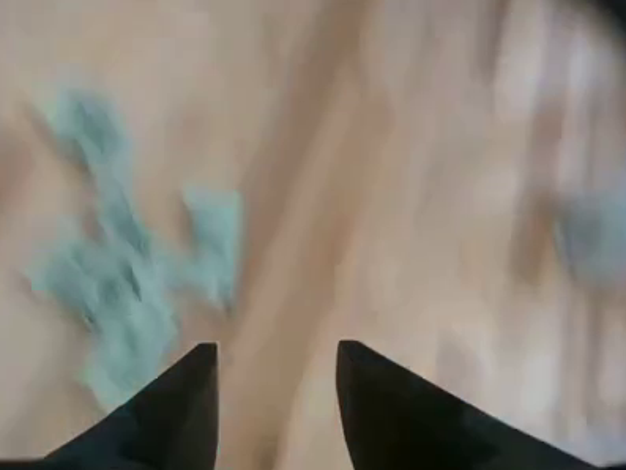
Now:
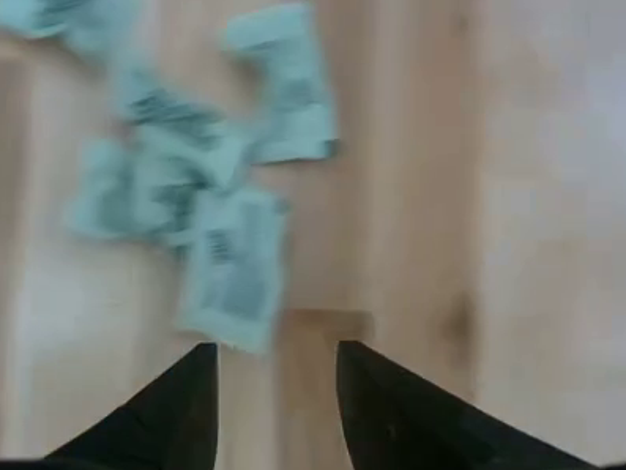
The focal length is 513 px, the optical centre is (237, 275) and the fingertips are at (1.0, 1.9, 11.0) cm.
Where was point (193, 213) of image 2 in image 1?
[119, 304]
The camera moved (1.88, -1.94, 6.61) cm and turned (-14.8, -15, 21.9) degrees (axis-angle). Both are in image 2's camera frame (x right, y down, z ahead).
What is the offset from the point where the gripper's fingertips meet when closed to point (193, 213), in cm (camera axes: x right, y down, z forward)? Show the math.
In image 1: (119, 304)
Lens distortion: small
Corrected for the turn = (119, 304) rotated by (14.8, 15, -21.9) degrees = (246, 190)
Shift in x = 246 − 193 = 53 px
Pixels from centre = 246 − 237 = 9 px
Depth = (focal length × move right − pixels from centre × move ahead) ÷ shift = (513 × 1.88 − 9 × 6.61) ÷ 53 = (964.44 − 59.49) ÷ 53 = 904.95 ÷ 53 = 17.1 cm
Right of the camera = (x − centre x) × depth ÷ focal length = (193 − 237) × 17.1 ÷ 513 = -1.5 cm
Down from the camera = (y − centre y) × depth ÷ focal length = (213 − 275) × 17.1 ÷ 513 = -2.1 cm
From the fingertips = (right, down, depth) − fingertips = (-1.5, -2.1, 17.1) − (1.0, 1.9, 11.0) = (-2.5, -4.0, 6.1) cm
Between the fingers? no
